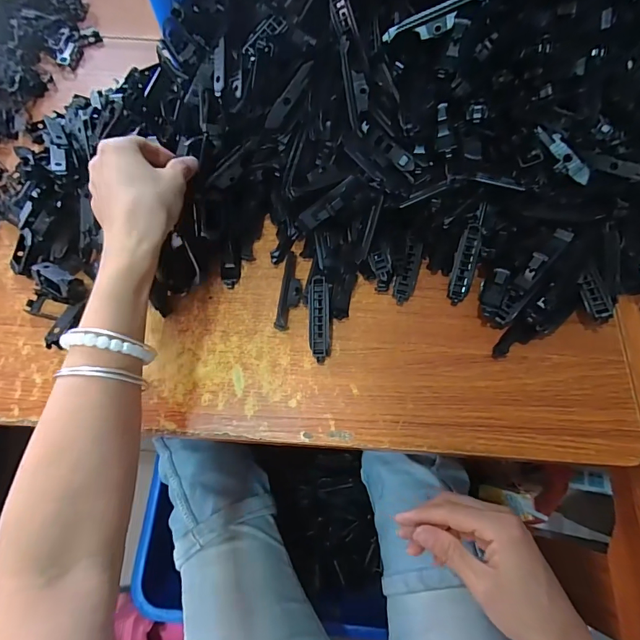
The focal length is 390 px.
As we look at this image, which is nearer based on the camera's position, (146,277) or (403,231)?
(146,277)

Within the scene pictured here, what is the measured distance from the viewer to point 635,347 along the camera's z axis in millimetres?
374

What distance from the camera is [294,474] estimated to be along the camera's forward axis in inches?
27.26

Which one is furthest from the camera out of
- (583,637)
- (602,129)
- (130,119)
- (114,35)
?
(114,35)

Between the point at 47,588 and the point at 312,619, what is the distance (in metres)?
0.327

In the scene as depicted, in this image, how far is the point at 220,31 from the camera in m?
0.350

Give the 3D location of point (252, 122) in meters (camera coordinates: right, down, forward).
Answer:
(-0.062, -0.182, 0.364)

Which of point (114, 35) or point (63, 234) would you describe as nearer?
point (63, 234)

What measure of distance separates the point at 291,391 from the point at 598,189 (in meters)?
0.332

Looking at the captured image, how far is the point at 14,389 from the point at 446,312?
408 mm

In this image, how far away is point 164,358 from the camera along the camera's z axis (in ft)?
1.208

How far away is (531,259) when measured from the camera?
359 millimetres

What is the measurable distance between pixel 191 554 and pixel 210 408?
0.218m

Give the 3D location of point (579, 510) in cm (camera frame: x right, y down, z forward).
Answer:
(52.3, 38.3, 79.6)

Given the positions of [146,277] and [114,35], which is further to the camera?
[114,35]

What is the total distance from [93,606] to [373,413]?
231mm

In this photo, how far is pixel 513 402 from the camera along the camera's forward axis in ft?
1.166

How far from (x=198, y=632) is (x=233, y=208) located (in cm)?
43.4

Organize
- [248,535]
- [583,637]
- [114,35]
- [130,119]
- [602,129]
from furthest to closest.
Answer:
1. [114,35]
2. [248,535]
3. [130,119]
4. [602,129]
5. [583,637]

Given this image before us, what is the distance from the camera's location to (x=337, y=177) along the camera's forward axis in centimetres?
36.4

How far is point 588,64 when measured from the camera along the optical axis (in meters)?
0.347

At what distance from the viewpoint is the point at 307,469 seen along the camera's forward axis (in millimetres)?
703

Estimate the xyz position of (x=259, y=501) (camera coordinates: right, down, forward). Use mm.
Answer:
(-77, 231, 503)
